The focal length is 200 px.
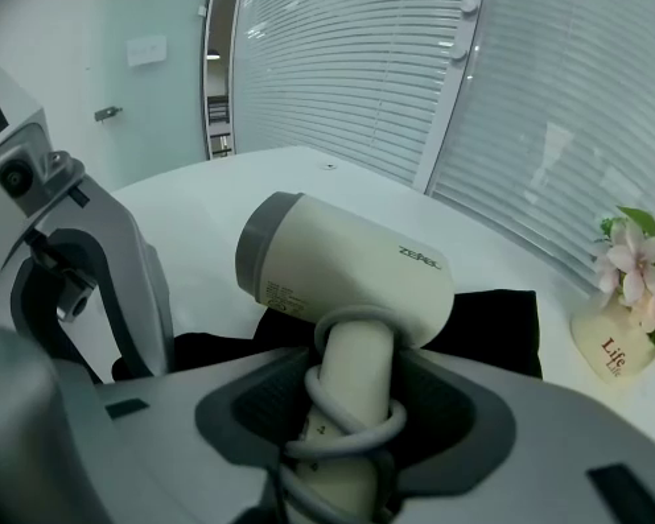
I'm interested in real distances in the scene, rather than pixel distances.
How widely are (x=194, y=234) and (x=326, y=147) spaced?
45.2 centimetres

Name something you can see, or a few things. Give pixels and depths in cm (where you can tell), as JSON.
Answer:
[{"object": "black cloth bag", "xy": [495, 326]}, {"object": "cream hair dryer", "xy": [344, 269], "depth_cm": 10.2}]

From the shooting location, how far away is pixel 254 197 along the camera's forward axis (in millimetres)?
305

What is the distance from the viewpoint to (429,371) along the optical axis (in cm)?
7.2

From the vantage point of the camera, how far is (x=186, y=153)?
1372 millimetres

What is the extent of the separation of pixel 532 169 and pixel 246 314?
459 mm

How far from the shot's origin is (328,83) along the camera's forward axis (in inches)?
16.78

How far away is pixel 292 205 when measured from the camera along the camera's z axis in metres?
0.108

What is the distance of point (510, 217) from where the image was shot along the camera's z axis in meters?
0.274

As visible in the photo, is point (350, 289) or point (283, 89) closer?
point (350, 289)

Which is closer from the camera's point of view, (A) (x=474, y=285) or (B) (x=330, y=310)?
(B) (x=330, y=310)

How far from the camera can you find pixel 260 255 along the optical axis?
0.106m

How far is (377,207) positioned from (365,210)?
0.025m

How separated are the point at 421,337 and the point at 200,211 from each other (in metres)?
0.313

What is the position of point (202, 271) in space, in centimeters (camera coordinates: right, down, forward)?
(-12.7, 1.0, 19.0)

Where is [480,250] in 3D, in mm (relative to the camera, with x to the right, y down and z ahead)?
(224, -16, 242)

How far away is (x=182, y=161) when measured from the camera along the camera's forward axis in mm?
1378

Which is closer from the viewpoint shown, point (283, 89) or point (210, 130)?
point (283, 89)
